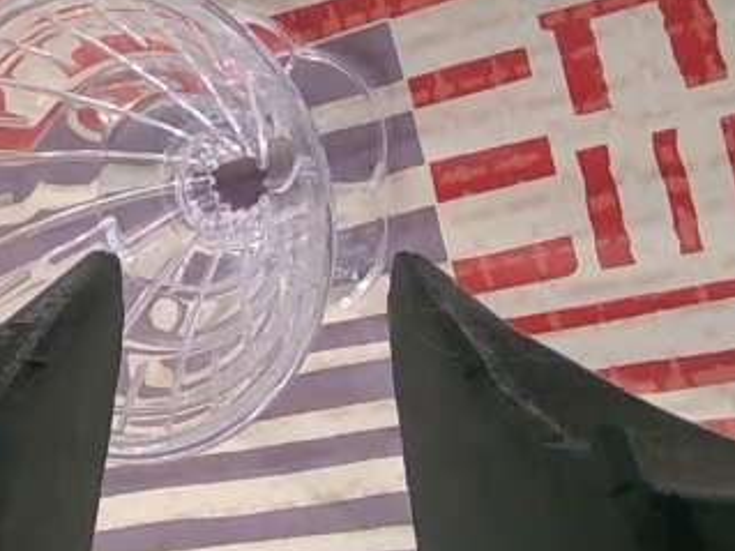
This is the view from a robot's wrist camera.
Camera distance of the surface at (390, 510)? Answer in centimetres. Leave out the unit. 27.2
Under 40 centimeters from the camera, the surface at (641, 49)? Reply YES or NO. YES
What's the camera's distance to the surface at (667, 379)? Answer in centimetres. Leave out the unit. 24.3
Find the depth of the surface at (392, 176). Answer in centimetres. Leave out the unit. 25.1
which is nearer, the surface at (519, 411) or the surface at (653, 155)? surface at (519, 411)
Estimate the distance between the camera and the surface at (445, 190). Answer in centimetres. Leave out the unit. 24.8
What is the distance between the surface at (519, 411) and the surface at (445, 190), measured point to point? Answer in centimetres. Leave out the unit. 16.5
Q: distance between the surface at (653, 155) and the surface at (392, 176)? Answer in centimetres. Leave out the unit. 6.7
